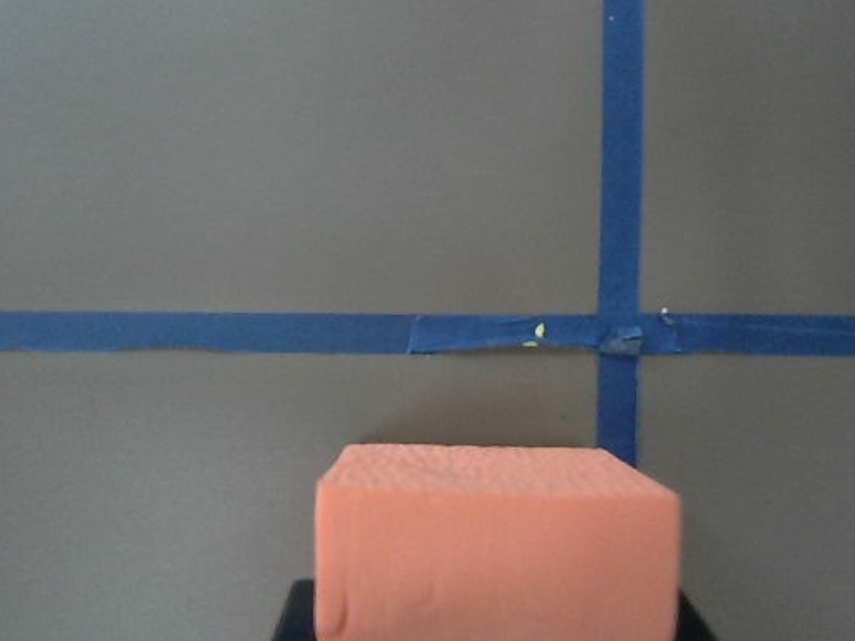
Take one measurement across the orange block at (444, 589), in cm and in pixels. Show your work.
Physical size ≈ 6.0 cm
Edges: (317, 589), (676, 589)
Apparent size = 676 - 317 = 359 px
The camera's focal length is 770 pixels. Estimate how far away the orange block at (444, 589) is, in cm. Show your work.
Depth = focal length · physical size / apparent size = 770 · 6.0 / 359 = 12.9 cm
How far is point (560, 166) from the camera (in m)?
0.190
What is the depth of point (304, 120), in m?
0.192
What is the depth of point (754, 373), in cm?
18.6
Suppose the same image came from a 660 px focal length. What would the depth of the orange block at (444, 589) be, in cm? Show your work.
Depth = focal length · physical size / apparent size = 660 · 6.0 / 359 = 11.0 cm
